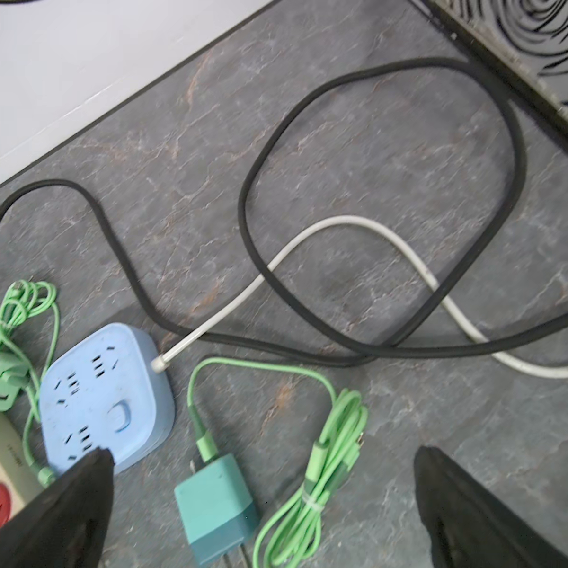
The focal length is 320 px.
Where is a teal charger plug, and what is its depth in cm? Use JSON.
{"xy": [218, 511], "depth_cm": 19.9}
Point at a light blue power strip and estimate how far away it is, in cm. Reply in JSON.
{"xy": [108, 407], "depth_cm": 23.8}
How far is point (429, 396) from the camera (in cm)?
20.8
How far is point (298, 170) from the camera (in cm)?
28.9
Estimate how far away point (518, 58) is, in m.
0.299
